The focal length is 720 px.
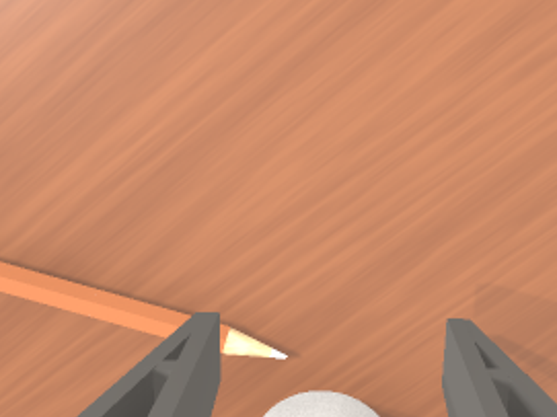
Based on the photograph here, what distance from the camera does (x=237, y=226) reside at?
0.225 metres

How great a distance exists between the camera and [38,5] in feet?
0.695

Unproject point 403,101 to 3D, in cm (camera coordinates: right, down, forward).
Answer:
(3.6, -3.1, 20.8)

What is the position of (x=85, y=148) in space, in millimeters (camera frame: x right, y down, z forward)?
(-58, -18, 223)

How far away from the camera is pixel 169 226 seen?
22.8 cm

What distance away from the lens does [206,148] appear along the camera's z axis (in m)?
0.219

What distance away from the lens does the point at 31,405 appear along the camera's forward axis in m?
0.253

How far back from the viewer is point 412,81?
206 mm

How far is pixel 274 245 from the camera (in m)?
0.226

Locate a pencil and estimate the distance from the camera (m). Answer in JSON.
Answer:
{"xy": [44, 288], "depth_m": 0.228}

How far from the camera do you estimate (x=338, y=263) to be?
22.5 cm
